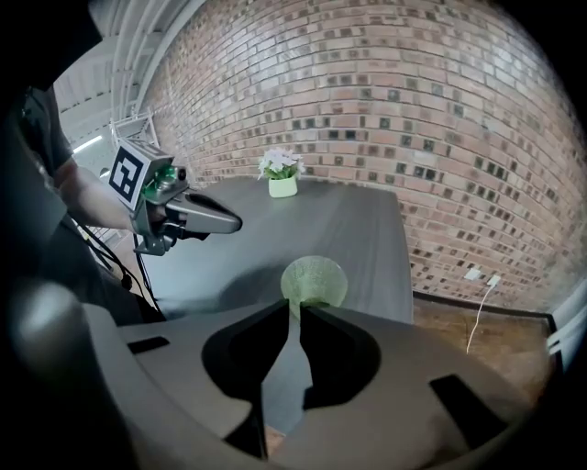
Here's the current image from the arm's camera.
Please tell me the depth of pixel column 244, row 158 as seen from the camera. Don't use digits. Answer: eight hundred seventy-eight millimetres
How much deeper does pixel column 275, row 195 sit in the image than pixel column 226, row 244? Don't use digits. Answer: two hundred eighteen millimetres
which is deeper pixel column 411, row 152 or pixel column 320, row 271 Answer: pixel column 411, row 152
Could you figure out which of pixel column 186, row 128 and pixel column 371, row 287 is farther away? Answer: pixel column 186, row 128
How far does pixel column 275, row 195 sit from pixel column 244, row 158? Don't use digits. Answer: five hundred twenty-nine millimetres
